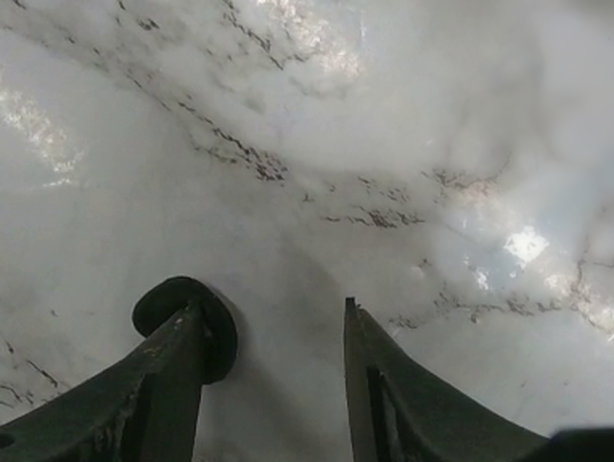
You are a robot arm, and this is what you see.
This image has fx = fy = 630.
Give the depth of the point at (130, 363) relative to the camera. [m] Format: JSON {"answer_m": 0.109}
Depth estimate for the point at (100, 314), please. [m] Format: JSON {"answer_m": 0.162}
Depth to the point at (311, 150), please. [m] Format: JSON {"answer_m": 0.155}
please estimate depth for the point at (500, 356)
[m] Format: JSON {"answer_m": 0.160}
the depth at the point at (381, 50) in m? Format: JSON {"answer_m": 0.152}
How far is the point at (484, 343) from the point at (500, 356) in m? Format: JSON {"answer_m": 0.005}
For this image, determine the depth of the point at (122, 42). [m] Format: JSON {"answer_m": 0.154}
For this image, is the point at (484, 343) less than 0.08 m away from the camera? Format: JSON {"answer": false}
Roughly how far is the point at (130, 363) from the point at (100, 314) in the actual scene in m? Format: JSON {"answer_m": 0.058}
